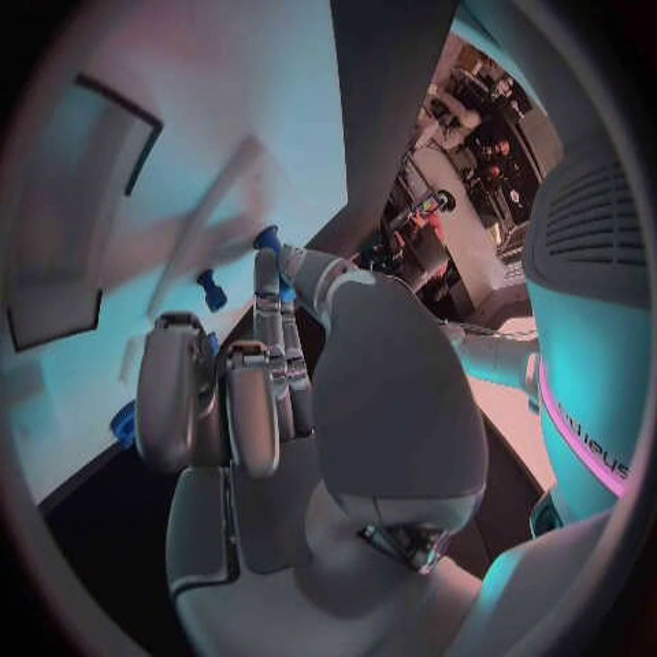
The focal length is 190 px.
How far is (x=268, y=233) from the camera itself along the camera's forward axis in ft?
0.40

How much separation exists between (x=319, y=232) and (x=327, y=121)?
143mm

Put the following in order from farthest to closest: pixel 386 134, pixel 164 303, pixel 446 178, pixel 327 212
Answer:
pixel 446 178, pixel 327 212, pixel 386 134, pixel 164 303

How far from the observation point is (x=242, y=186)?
7.9 centimetres

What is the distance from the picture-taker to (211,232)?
84 millimetres

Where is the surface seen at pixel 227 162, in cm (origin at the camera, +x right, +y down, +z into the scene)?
(-4.2, -5.9, 6.2)

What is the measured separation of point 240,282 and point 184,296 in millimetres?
64

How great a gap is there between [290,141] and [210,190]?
0.156 feet

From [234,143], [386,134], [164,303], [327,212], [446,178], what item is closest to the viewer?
[234,143]

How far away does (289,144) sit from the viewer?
80 mm

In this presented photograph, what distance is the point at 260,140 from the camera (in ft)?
0.21

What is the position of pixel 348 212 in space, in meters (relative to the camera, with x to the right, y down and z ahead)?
(0.036, -0.135, 0.248)

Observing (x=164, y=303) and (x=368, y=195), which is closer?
(x=164, y=303)

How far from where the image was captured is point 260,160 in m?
0.07

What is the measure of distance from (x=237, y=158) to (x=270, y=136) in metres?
0.02

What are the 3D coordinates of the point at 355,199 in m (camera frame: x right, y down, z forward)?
(0.042, -0.138, 0.221)

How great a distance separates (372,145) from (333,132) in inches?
2.75

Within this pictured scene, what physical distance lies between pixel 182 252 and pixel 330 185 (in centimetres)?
12.9

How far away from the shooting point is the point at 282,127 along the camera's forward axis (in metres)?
0.07

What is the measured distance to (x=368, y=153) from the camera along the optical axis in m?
0.14

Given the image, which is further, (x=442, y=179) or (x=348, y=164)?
(x=442, y=179)

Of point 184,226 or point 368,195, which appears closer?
point 184,226

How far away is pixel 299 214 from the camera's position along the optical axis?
0.15 meters
